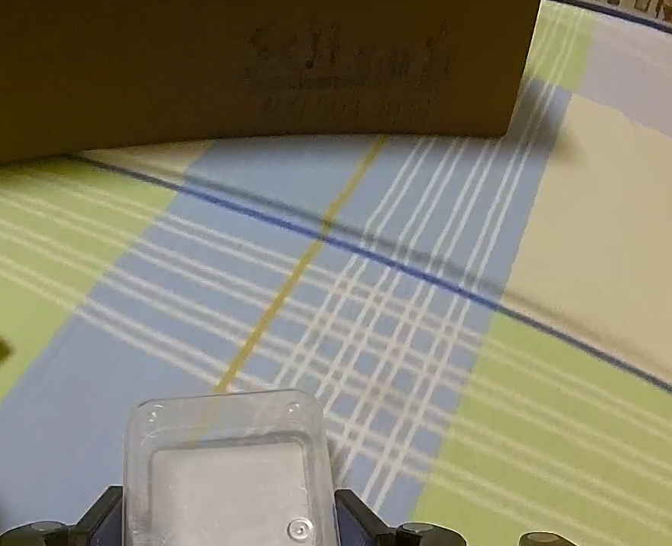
(1) Give a pixel on the brown box, and its distance along the optical axis in centimetres.
Solution: column 156, row 27, 21 centimeters
(2) Which has the lower depth value, the cloth located at column 462, row 310 or the spot at pixel column 270, row 502? Tell me briefly.
Solution: I'd say the spot at pixel column 270, row 502.
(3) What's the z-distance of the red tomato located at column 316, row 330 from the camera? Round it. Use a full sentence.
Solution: I don't see the red tomato anywhere in the frame.
